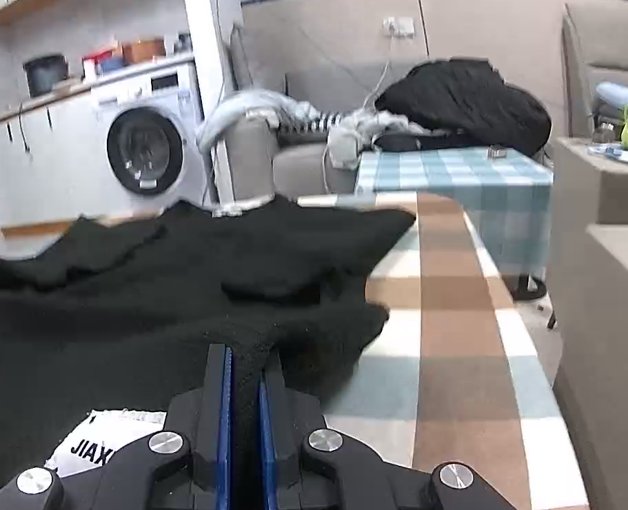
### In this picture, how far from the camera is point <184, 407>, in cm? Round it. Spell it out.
Nine centimetres.

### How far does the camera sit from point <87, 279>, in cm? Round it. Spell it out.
Forty-four centimetres.

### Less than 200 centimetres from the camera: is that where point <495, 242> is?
Yes.

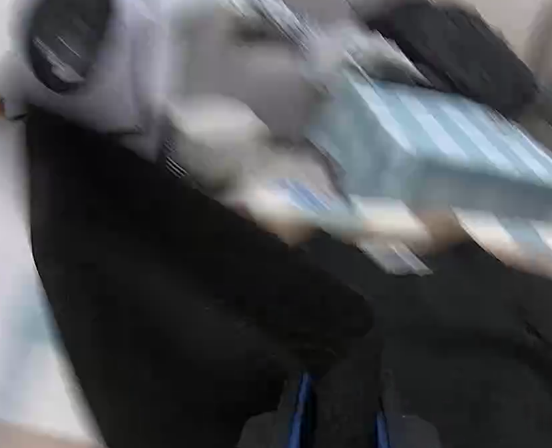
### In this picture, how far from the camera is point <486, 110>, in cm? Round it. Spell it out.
One hundred forty-six centimetres.

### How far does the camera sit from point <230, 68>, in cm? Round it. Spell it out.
One hundred fifty-one centimetres.

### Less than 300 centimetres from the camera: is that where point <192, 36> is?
Yes.

